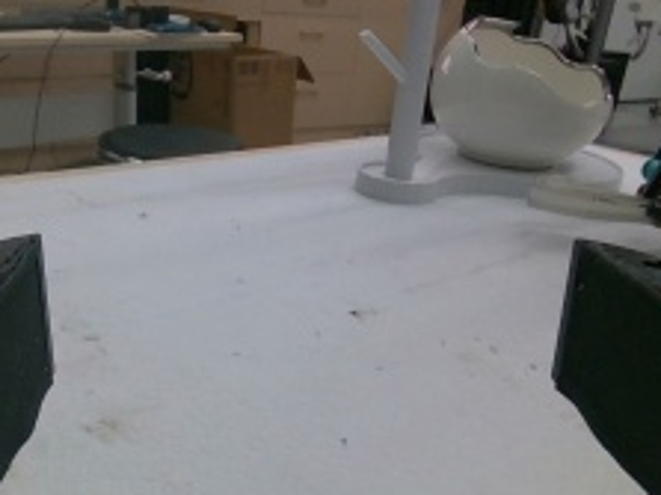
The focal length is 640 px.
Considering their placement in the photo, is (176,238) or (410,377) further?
(176,238)

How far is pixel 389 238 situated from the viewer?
1.356 feet

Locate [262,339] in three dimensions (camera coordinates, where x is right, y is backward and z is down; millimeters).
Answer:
(-28, -262, 37)

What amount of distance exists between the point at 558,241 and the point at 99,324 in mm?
312

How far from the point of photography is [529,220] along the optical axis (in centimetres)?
49.0

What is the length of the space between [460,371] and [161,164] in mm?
346

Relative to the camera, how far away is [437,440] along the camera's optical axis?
0.214 meters

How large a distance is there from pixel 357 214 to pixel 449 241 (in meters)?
0.069

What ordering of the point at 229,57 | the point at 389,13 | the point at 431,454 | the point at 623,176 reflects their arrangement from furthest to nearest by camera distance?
the point at 389,13
the point at 229,57
the point at 623,176
the point at 431,454

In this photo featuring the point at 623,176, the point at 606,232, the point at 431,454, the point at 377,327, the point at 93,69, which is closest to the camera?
the point at 431,454

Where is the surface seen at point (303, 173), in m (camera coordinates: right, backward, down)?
(-0.024, -0.552, -0.064)

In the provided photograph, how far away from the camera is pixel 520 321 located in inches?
12.40

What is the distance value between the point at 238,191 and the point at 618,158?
40.5 cm

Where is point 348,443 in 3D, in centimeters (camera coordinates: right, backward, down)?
(0.5, -20.5, 6.1)

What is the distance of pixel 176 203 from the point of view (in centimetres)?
42.9

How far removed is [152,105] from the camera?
204.6 centimetres

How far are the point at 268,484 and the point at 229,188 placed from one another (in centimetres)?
32.6

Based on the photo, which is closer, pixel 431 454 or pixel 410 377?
pixel 431 454

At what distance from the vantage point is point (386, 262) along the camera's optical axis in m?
0.371

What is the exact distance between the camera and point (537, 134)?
20.06 inches

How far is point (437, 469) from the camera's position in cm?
19.9

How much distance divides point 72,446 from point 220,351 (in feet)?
0.250

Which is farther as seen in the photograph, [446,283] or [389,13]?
[389,13]
